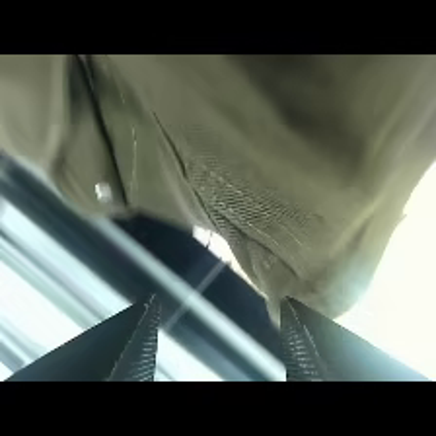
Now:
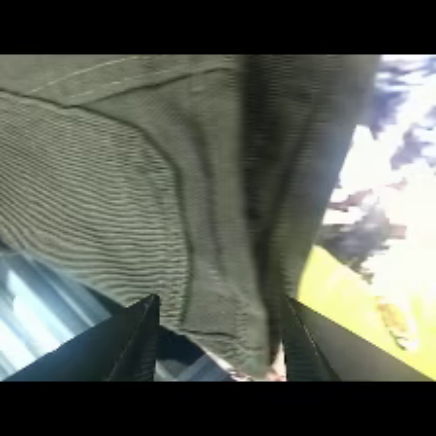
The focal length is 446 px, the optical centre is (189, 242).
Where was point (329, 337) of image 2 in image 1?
on the gripper
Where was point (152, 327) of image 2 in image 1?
on the gripper
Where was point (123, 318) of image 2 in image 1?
on the gripper
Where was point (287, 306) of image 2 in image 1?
on the gripper
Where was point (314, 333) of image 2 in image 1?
on the gripper
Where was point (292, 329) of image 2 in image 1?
on the gripper
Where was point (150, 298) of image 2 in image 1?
on the gripper
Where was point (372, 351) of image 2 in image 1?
on the gripper
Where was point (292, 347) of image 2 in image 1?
on the gripper
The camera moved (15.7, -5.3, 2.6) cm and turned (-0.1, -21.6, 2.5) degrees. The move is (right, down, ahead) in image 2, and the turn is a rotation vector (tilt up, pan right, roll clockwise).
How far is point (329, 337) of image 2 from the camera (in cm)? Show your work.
Match in image 1: it moves with the camera, so can't triangulate
Estimated depth ≈ 12.4 cm
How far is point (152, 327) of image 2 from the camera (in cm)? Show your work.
Match in image 1: it moves with the camera, so can't triangulate
Estimated depth ≈ 15.1 cm
